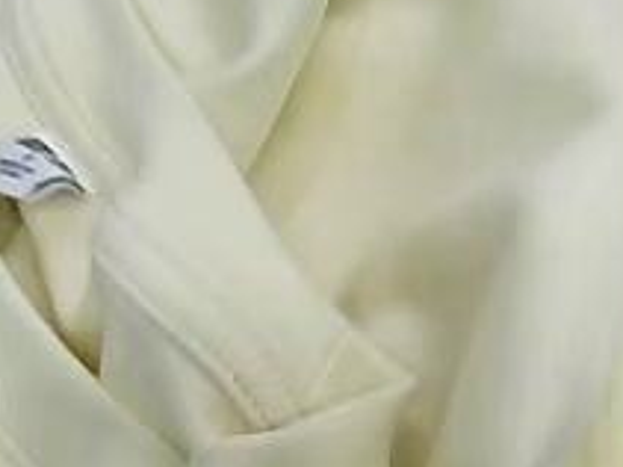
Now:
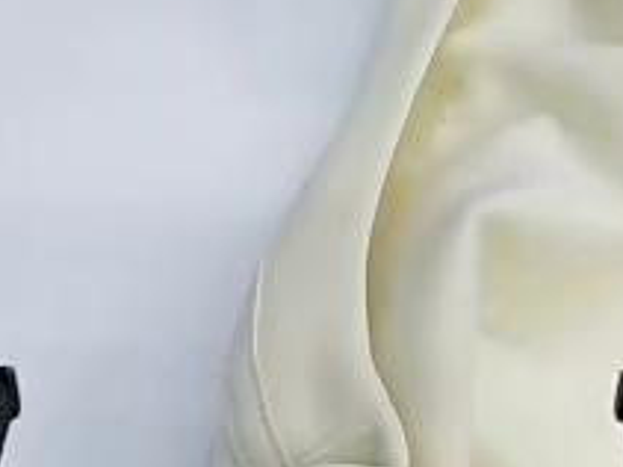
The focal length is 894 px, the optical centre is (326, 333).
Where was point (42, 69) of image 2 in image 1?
out of view
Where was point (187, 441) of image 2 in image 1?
out of view
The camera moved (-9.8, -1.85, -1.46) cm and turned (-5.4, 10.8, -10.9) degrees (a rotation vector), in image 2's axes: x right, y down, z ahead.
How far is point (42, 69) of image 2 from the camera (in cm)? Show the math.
Same point in image 1: out of view, so can't triangulate
Depth ~ 17.2 cm
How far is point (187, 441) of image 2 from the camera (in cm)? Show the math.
Same point in image 1: out of view, so can't triangulate
Depth ~ 14.6 cm
